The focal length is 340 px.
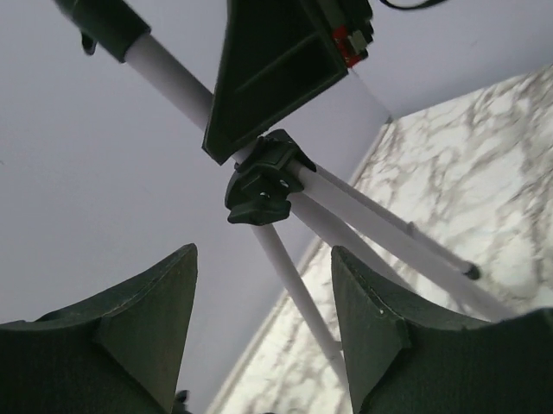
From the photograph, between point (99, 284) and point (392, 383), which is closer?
point (392, 383)

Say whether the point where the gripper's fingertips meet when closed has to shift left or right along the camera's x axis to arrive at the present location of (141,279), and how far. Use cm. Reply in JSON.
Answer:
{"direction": "left", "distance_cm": 3.5}

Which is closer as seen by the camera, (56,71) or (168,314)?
(168,314)

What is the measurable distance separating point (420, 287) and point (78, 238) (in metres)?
0.497

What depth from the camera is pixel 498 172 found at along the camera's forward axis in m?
0.474

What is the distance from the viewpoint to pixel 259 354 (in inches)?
23.66

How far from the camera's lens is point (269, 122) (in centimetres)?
17.6

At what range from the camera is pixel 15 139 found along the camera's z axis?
464 mm

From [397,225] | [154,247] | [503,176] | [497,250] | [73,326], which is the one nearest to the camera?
[73,326]

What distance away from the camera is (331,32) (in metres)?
0.161

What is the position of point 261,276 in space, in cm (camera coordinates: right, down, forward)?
(-3.6, 12.9, 66.9)

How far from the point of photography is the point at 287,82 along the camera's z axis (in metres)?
0.169

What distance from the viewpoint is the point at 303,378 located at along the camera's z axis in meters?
0.487

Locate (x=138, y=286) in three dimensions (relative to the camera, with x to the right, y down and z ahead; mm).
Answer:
(-40, 22, 96)

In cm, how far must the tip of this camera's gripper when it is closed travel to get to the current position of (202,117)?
8.3

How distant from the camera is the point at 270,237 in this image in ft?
0.705

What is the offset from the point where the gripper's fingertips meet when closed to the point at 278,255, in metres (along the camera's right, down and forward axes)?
(0.006, 0.010, 0.072)

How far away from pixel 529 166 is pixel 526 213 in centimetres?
8.1

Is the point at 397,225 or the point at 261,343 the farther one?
the point at 261,343

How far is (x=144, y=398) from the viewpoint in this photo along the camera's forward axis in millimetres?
90

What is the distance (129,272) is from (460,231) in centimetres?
50.0

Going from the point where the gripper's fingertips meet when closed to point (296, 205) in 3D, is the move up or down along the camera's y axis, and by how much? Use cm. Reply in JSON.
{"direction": "up", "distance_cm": 2.2}

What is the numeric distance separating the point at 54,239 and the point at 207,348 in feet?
1.020

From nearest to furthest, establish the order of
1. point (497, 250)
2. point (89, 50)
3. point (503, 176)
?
point (89, 50), point (497, 250), point (503, 176)

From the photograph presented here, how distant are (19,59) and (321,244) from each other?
0.576 m

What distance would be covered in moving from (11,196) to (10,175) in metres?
0.029

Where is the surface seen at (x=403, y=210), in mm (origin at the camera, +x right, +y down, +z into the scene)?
(210, -1, 574)
